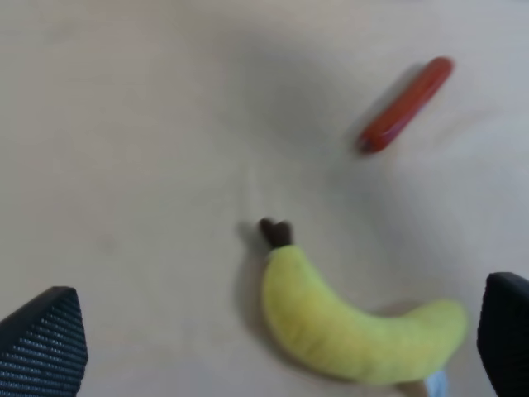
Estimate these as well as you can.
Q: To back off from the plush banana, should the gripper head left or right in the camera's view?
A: Left
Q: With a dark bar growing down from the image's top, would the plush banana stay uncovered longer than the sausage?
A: Yes
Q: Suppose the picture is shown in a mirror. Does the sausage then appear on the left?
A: Yes
